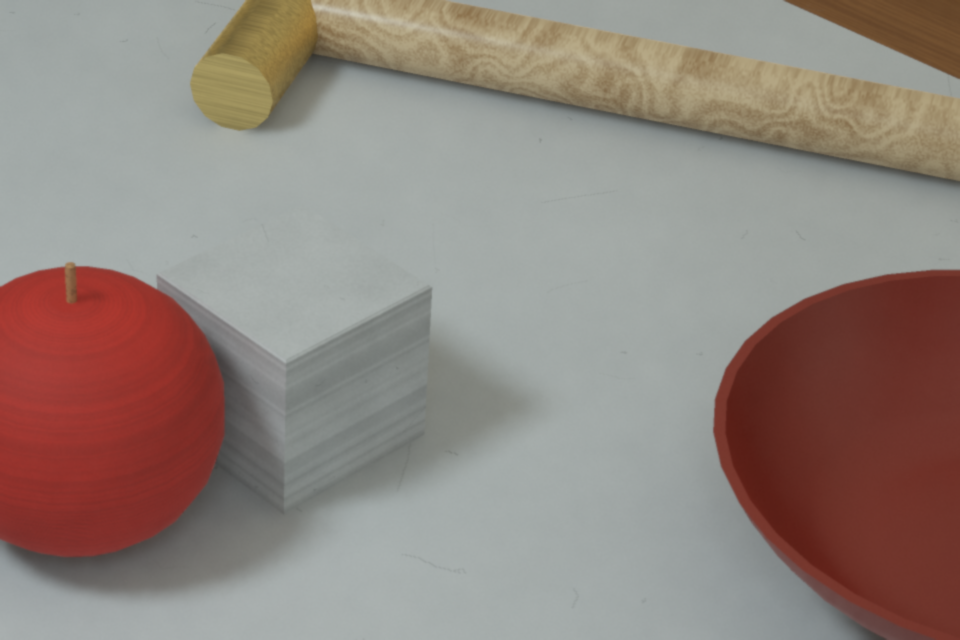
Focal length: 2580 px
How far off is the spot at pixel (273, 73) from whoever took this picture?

786 millimeters

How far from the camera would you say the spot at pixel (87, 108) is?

801 millimeters

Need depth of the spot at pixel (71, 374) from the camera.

593 millimeters

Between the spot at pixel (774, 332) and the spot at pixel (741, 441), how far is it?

39 millimeters

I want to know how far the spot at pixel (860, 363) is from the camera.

683 millimeters

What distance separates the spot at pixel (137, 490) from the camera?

601 millimeters

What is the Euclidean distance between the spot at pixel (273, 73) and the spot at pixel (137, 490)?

219 millimeters

